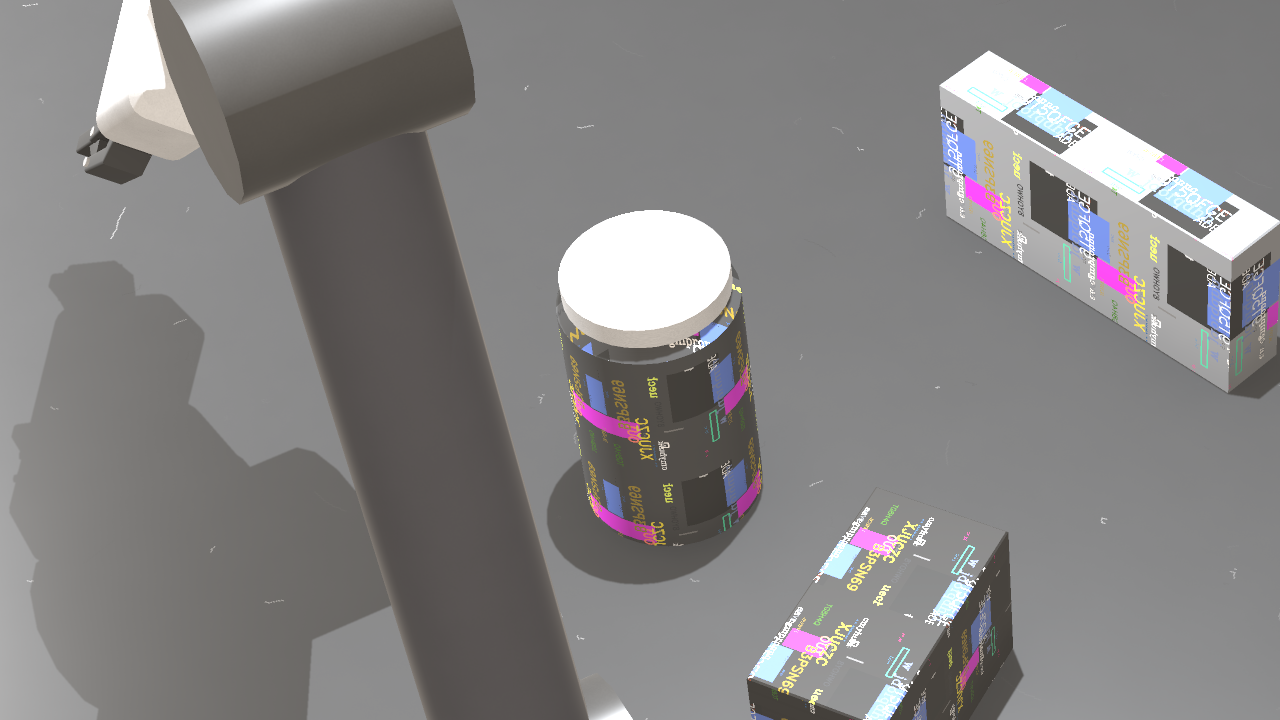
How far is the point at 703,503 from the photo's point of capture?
1.580 metres

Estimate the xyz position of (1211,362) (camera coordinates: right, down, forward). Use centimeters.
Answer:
(27.7, 0.1, 163.2)

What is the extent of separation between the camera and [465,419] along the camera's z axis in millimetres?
1222

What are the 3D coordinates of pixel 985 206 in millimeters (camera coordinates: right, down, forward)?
(175, -78, 1711)

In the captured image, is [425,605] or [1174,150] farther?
[1174,150]

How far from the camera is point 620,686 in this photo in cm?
154.7

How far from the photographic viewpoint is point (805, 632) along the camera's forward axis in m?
1.453

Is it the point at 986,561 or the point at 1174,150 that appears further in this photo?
the point at 1174,150

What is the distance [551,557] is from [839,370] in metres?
0.180

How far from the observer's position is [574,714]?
1308mm

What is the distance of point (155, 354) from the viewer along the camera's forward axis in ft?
5.691

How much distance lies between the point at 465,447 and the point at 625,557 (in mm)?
386

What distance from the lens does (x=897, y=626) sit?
4.757 ft

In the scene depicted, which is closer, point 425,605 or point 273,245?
point 425,605

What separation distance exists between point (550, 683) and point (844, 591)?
0.216 metres

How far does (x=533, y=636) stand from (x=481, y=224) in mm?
533

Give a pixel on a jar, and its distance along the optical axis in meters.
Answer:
(659, 377), 1.516 meters

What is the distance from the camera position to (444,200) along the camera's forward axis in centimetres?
120.1
